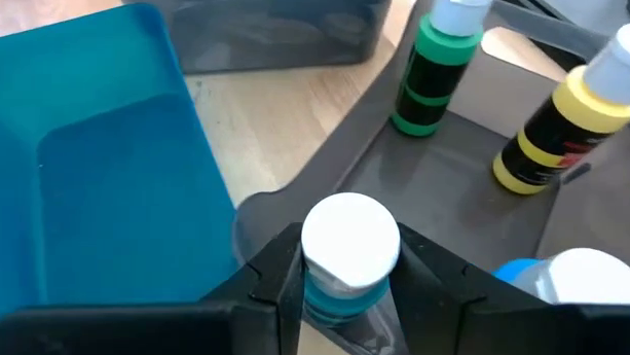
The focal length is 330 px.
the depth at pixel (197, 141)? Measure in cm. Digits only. 24
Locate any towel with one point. not in view
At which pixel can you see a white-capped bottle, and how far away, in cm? (348, 248), 9 centimetres
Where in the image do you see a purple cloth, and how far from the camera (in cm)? no purple cloth in view
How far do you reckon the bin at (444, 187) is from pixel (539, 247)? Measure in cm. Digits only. 6
